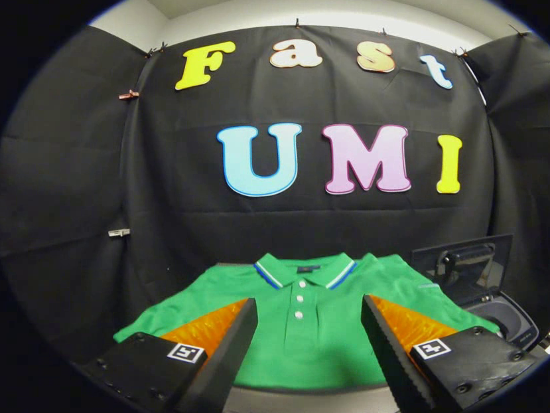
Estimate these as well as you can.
Depth to the green polo shirt near (304, 324), please. Tell me briefly. -> About 0.196m from the camera.
In this image, is the spot at pixel (276, 338) over 0.1m away from the camera? Answer yes or no. -> yes
Find the depth of the spot at pixel (204, 182). Answer in a sentence. -> I'd say 0.834m.
Which of the spot at pixel (316, 92) and the spot at pixel (351, 290) is the camera farther from? Tell me briefly. -> Probably the spot at pixel (316, 92).
So how far away from us is the spot at pixel (121, 233) in this picture? Tell me briefly. -> Maybe 0.792m.
